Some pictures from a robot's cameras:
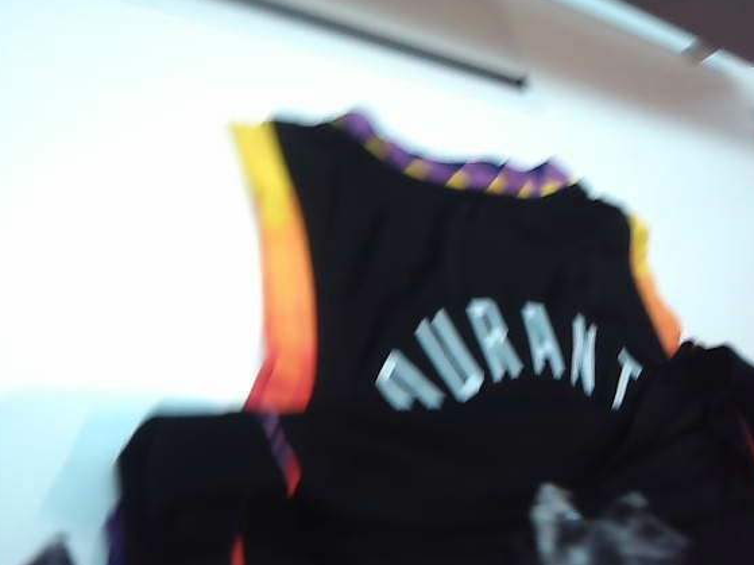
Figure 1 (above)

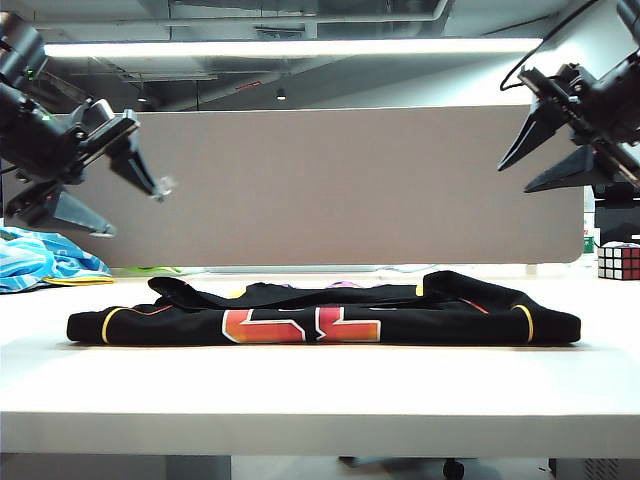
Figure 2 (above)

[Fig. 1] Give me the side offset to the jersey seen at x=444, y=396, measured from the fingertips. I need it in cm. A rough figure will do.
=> right 5 centimeters
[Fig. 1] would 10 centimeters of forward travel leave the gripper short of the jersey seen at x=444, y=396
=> yep
